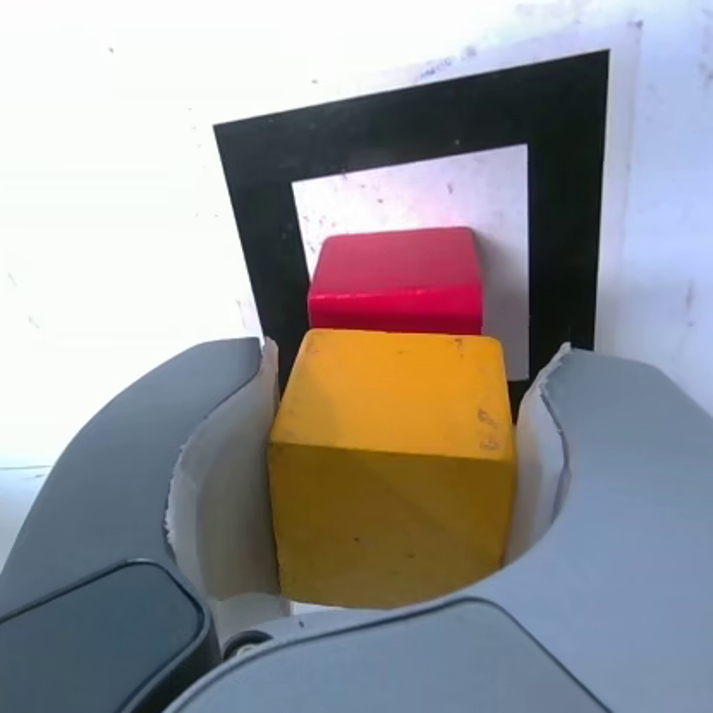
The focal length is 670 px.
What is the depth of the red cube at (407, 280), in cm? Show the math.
Real span ≈ 4.1 cm
Endpoints: (311, 280), (481, 280)
Span in pixels = 481 - 311 = 170 px
Distance from the camera = focal length * real span / span in pixels = 670 * 4.1 / 170 = 16.2 cm
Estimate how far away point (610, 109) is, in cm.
16.1
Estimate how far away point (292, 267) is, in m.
0.198
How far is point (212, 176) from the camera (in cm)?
18.7
